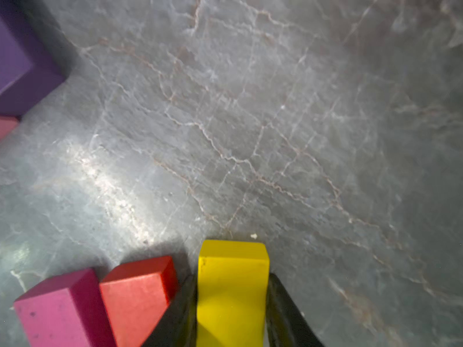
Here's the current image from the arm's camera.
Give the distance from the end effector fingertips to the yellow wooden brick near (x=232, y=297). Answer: 1.2 cm
